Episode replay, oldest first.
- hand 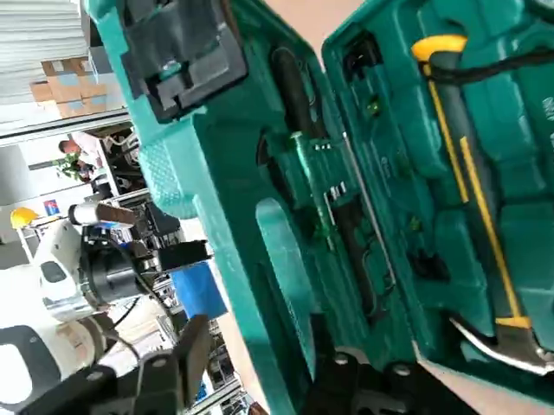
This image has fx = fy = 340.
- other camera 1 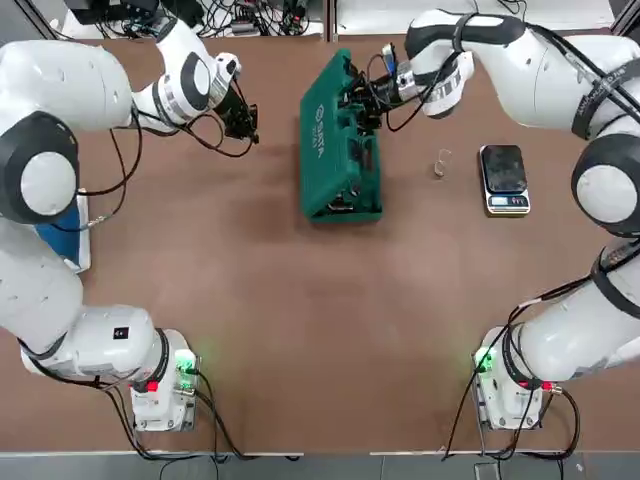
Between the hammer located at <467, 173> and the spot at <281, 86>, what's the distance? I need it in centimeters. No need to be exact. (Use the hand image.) It comes to 16 cm.
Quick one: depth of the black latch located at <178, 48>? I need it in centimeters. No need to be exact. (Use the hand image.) It's roughly 12 cm from the lens.
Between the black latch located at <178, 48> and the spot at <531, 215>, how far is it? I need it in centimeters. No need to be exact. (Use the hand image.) Around 24 cm, point to point.
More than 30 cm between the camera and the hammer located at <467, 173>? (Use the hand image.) no
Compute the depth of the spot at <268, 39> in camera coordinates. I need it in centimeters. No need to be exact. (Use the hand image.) Around 21 cm.
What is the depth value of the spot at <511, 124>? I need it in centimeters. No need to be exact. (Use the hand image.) I'd say 22 cm.
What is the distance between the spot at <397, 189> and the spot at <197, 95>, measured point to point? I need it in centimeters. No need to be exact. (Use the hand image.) They're about 25 cm apart.
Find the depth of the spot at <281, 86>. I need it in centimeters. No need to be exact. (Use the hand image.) 21 cm, roughly.
